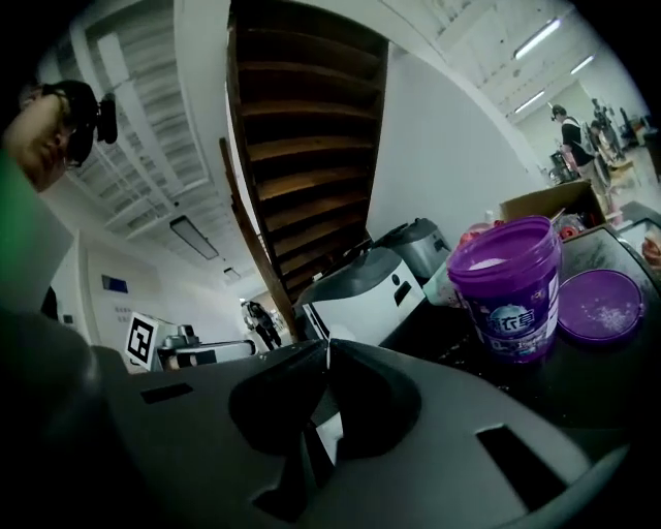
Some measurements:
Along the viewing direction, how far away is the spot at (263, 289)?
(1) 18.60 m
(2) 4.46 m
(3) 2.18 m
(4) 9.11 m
(2) 4.46 m
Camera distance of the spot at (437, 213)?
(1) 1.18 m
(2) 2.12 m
(1) 1.18 m
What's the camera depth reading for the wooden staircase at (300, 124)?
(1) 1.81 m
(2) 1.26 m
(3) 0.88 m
(3) 0.88 m
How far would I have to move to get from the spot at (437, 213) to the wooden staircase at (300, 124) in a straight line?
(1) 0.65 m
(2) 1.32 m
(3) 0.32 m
(2) 1.32 m
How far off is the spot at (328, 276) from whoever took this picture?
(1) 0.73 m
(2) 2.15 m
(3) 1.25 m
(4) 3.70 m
(1) 0.73 m
